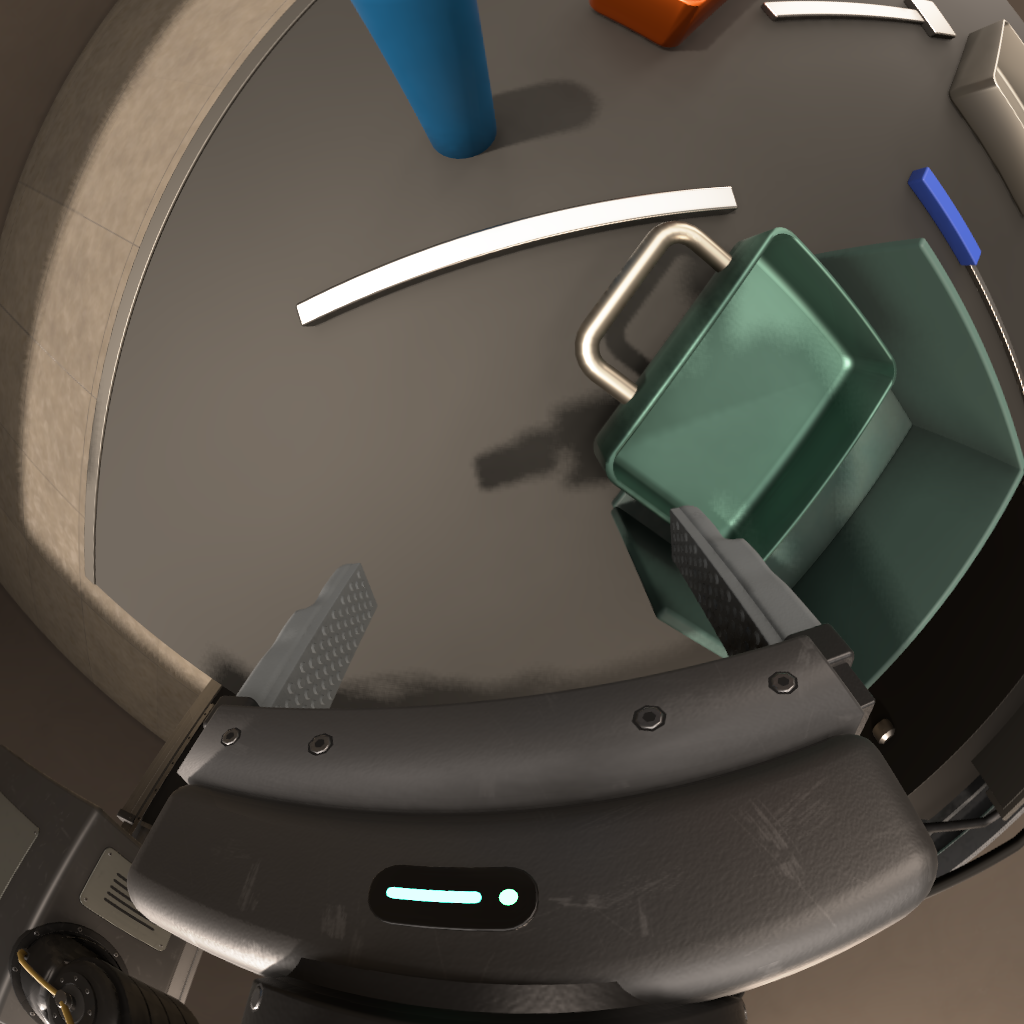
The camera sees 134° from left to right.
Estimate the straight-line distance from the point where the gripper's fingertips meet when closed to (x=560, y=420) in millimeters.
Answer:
105

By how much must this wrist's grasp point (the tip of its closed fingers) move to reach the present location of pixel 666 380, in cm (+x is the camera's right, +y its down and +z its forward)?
(6.0, -7.0, 0.9)

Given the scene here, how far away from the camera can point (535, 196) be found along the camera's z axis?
0.601 feet

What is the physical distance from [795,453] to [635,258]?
137 mm

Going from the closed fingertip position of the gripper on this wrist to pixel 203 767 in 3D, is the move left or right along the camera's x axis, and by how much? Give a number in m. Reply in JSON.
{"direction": "left", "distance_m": 0.054}

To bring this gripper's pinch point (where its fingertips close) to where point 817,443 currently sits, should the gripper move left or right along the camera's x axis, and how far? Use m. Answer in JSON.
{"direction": "right", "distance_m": 0.159}

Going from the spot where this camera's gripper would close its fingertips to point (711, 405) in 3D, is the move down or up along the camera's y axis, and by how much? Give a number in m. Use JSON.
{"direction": "up", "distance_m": 0.071}

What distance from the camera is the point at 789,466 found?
0.665ft

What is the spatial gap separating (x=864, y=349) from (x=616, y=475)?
0.153 metres

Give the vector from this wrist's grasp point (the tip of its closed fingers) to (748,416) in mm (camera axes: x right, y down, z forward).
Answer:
(121, -67, 48)

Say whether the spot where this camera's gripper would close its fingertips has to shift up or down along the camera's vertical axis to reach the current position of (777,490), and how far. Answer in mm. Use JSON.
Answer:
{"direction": "up", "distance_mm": 29}

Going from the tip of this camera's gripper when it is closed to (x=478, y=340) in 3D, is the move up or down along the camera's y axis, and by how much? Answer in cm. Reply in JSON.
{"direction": "up", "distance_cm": 10.6}

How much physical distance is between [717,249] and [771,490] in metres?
0.130

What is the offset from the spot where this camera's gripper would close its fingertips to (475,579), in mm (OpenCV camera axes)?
(-24, 24, 117)

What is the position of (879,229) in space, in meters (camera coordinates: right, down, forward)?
(0.237, -0.182, 0.167)

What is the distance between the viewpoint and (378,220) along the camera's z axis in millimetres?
189

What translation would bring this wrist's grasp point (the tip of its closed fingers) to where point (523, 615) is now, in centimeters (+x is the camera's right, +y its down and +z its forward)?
(0.6, 5.0, 12.7)

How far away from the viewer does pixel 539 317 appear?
0.209 metres

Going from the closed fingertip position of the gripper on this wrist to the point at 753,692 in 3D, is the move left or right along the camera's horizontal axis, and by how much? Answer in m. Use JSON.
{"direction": "right", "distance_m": 0.033}

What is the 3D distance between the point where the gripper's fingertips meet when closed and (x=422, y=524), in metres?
0.117
